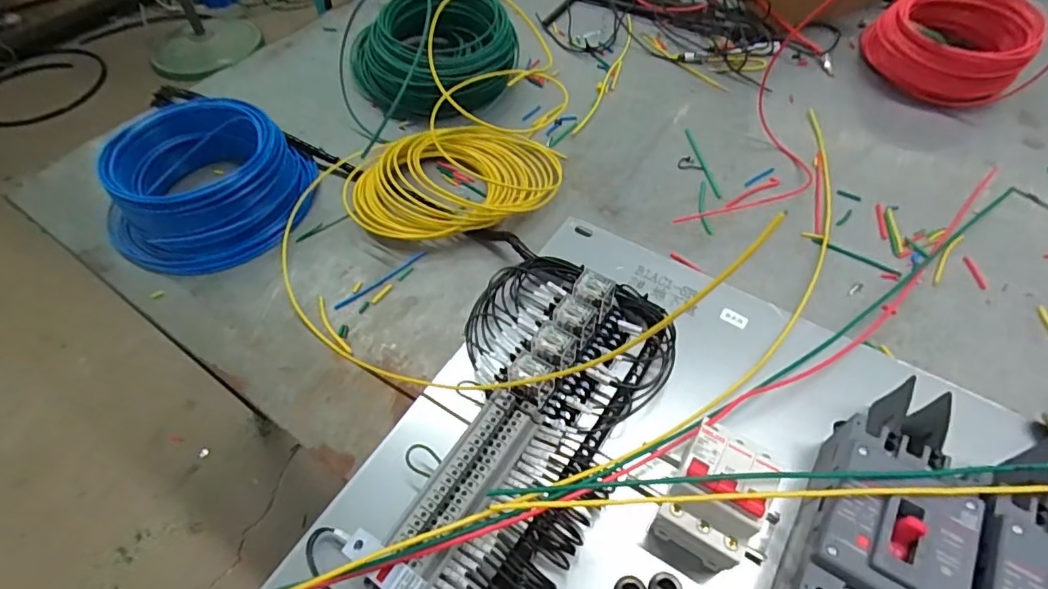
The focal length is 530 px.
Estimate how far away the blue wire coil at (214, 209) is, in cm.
56.2
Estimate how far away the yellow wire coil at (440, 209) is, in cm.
58.9
